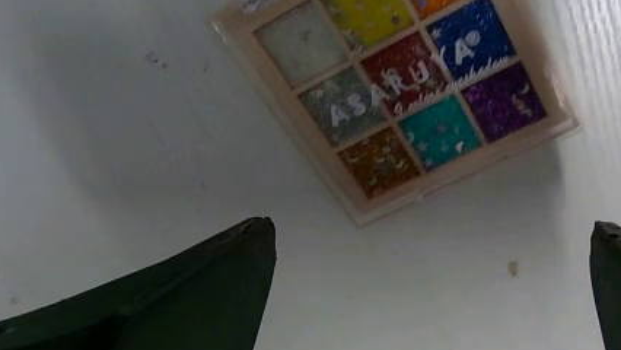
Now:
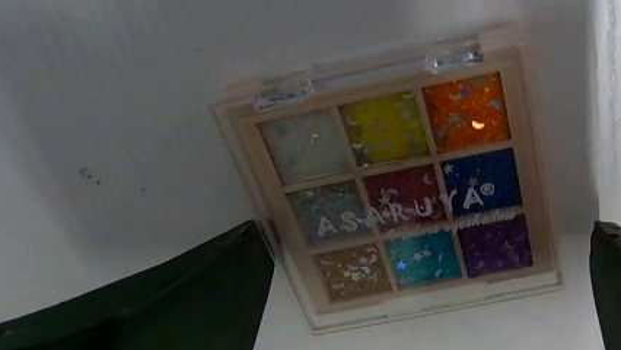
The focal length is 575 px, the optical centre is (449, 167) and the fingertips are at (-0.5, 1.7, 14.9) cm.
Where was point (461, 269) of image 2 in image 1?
[479, 136]
